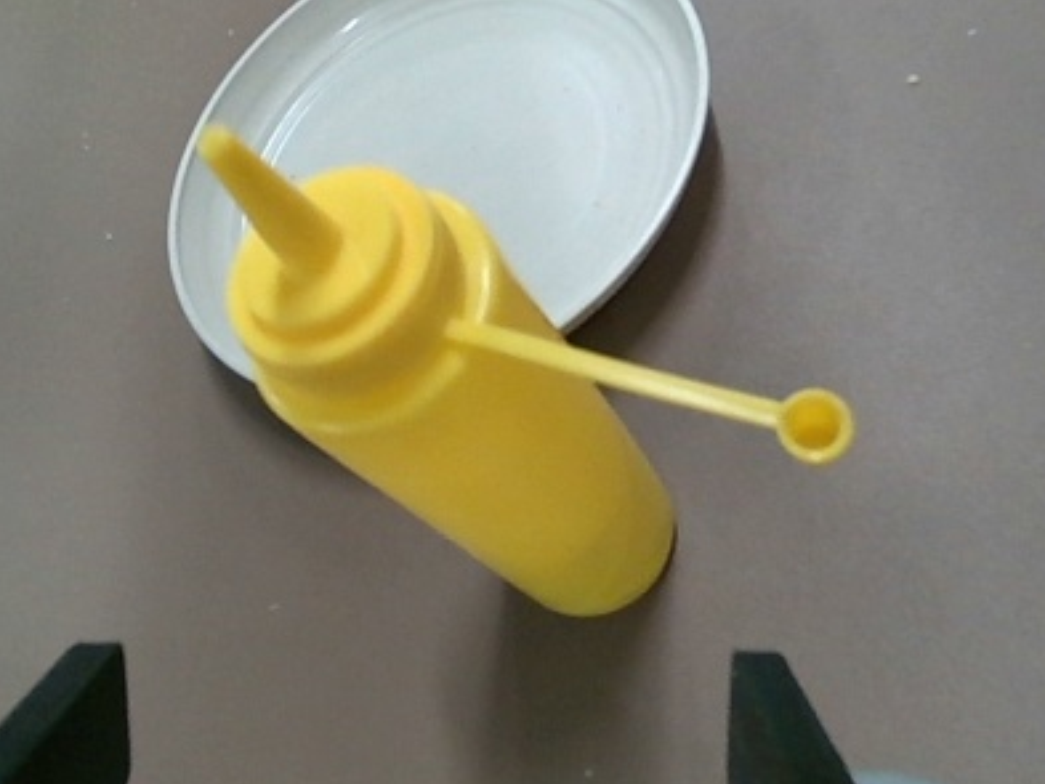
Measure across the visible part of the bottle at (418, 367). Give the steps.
Physical size ≈ 4.3 cm
Opposite edges: (314, 442), (524, 292)
Size in the image = sqrt((524 - 314)^2 + (442 - 292)^2) = 258 px
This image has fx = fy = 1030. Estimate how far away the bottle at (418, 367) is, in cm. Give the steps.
Depth = focal length * physical size / size in the image = 1030 * 4.3 / 258 = 17.2 cm
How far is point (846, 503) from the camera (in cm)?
26.5
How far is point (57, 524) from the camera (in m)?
0.360
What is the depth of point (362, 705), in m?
0.287
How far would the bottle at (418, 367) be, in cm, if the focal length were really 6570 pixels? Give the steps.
Depth = focal length * physical size / size in the image = 6570 * 4.3 / 258 = 109.5 cm
